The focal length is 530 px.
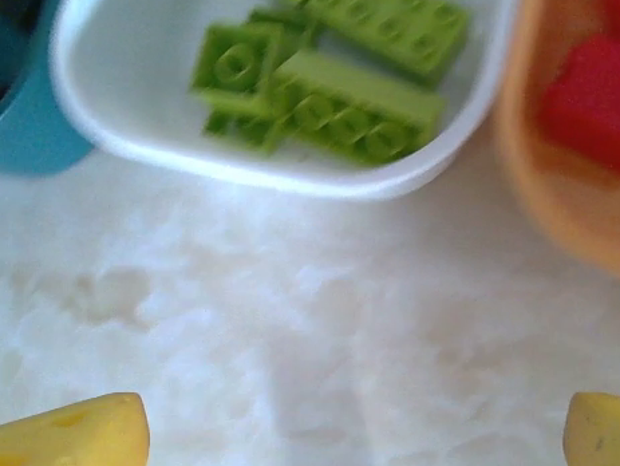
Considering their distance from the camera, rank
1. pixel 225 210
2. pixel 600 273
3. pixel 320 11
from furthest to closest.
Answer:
pixel 225 210
pixel 320 11
pixel 600 273

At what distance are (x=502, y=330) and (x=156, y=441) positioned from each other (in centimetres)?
15.3

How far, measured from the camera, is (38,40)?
201 millimetres

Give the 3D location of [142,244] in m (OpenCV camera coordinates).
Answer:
(-0.077, 0.005, 0.251)

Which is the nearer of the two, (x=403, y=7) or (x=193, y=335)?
(x=403, y=7)

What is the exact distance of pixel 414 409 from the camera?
0.673 feet

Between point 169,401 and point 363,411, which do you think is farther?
point 169,401

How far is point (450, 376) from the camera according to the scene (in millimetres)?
204

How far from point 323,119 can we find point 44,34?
0.108 m

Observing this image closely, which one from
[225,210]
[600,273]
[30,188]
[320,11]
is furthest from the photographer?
[30,188]

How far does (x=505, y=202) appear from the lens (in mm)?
209

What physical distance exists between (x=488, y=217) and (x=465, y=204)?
0.42 inches

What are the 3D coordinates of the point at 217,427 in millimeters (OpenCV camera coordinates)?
(-38, 81, 226)

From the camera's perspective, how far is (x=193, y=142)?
0.809ft

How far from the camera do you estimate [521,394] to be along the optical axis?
0.195 m

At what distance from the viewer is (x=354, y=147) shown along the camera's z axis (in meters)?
0.214

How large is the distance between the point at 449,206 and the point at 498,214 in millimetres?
20

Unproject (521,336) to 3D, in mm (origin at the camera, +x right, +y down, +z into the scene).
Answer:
(82, 40, 199)

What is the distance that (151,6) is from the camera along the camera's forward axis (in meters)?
0.237

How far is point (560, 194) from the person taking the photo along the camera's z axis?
0.200 meters

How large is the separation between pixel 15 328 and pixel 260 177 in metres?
0.166

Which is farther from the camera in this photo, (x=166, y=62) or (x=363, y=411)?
(x=166, y=62)

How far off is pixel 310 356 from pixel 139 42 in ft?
0.507
